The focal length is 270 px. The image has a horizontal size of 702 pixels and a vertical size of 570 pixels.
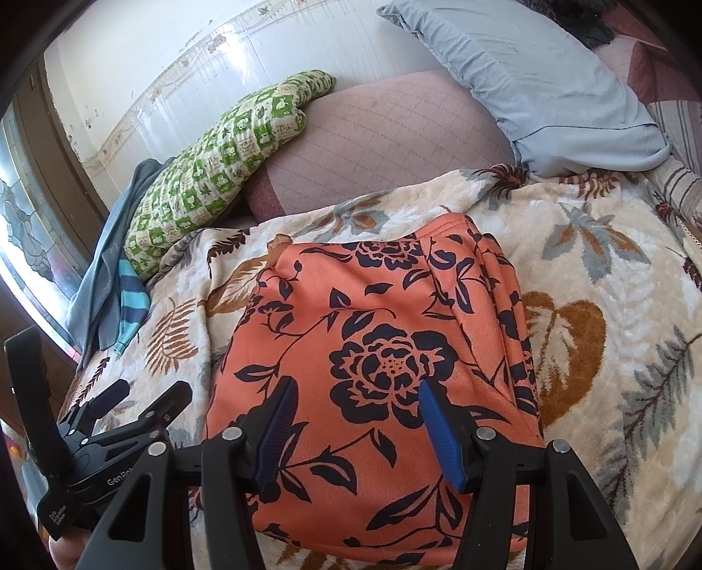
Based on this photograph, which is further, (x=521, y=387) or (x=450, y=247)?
(x=450, y=247)

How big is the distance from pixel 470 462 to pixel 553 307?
0.654 feet

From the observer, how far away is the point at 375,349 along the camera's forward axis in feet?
0.546

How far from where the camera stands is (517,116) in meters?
0.243

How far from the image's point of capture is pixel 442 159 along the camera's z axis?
401 mm

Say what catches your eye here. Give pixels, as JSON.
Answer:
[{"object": "leaf-patterned blanket", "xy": [614, 272]}]

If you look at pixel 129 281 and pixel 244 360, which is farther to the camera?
pixel 129 281

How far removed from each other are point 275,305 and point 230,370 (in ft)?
0.235

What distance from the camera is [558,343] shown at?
173 mm

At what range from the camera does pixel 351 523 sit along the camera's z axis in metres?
0.097

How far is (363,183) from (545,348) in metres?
0.404

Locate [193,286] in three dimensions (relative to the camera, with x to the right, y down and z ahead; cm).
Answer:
(-30.0, -4.3, 43.4)

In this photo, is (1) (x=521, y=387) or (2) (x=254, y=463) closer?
(2) (x=254, y=463)

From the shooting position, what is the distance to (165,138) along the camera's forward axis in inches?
25.39

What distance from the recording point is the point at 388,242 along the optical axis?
23.7 cm

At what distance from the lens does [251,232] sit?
454 millimetres

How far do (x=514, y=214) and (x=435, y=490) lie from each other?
32.0cm

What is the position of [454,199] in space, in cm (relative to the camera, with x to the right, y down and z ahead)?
(12.1, -13.4, 29.4)
